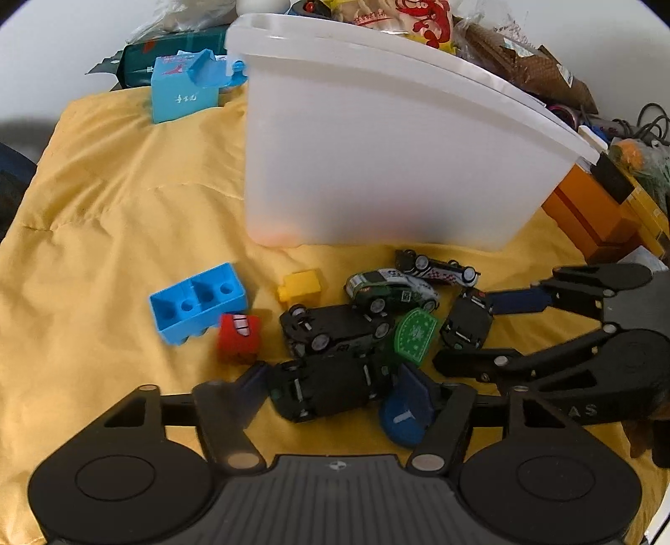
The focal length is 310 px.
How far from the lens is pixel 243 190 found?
0.738 feet

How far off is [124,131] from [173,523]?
1.138ft

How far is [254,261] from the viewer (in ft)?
0.62

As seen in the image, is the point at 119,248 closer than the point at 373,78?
No

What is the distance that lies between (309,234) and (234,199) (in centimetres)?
6.8

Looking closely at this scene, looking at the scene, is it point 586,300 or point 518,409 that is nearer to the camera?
point 518,409

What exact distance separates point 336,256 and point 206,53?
18.1 cm

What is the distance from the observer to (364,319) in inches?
6.68

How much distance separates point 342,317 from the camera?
168mm

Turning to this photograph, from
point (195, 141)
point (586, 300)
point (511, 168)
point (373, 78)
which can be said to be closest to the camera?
point (373, 78)

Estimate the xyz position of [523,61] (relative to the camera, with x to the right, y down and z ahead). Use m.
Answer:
(0.302, -0.378, 0.319)

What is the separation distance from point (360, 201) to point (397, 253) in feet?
0.15

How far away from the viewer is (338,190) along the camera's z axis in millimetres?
175

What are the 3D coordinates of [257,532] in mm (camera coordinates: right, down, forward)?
(-13, 39, 40)

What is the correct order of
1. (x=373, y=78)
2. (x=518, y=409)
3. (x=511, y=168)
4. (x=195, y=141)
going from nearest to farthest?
(x=518, y=409)
(x=373, y=78)
(x=511, y=168)
(x=195, y=141)

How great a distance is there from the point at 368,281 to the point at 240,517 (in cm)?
14.8

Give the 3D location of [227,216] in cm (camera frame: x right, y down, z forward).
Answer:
(-7.4, -5.7, 20.3)

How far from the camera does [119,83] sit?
319 millimetres

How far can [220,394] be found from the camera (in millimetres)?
90

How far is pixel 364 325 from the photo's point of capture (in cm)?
16.6

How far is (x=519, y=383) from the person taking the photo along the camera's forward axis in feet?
0.43

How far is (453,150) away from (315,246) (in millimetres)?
110

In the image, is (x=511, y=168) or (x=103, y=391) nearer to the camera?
(x=103, y=391)
